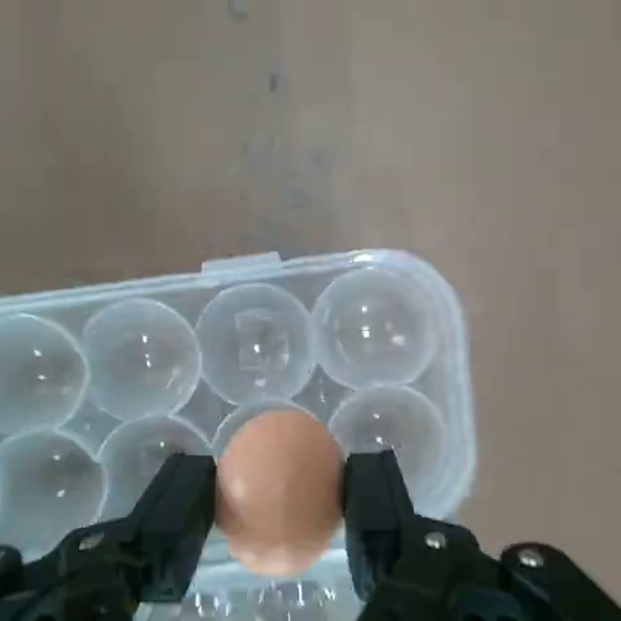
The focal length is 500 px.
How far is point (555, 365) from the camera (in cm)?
22.8
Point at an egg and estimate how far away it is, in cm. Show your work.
Pixel: (280, 466)
Edge pixels: (279, 410), (279, 576)
Span in the image = 576 - 410 = 166 px
True span ≈ 4.2 cm
Depth = focal length * true span / span in the image = 500 * 4.2 / 166 = 12.7 cm
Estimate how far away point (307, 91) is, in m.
0.221
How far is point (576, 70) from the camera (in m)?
0.220
